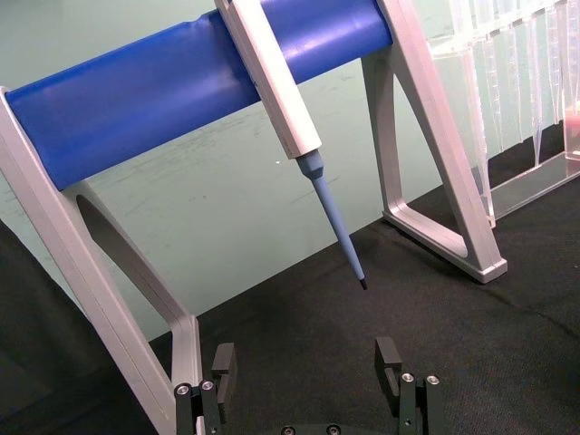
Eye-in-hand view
[INFO] spatial distance the point at x=453, y=252 to the point at x=385, y=374 (inches): 8.3
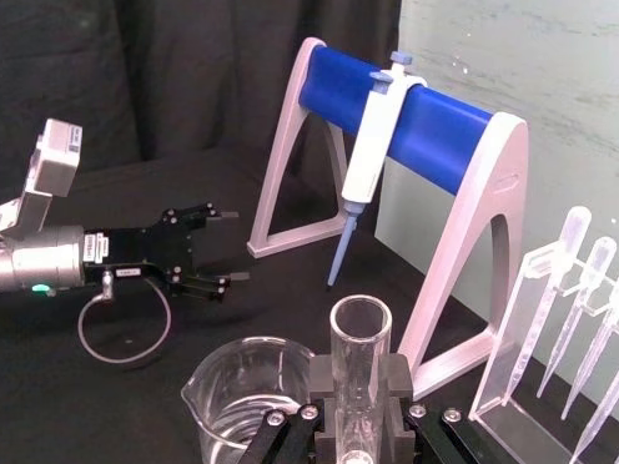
[INFO] spatial distance the point at x=287, y=30 to the point at x=401, y=192 (inches): 16.6
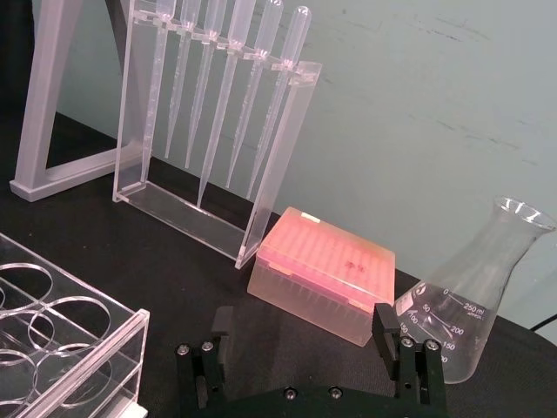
[INFO] spatial distance the point at x=291, y=218 to the point at x=209, y=263 (inches): 3.4
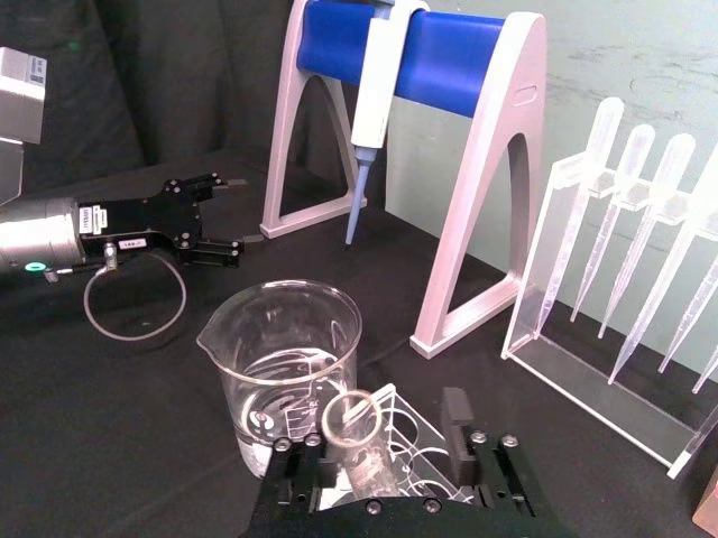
[INFO] spatial distance the point at x=99, y=262 to the point at x=534, y=345 (inches): 15.8
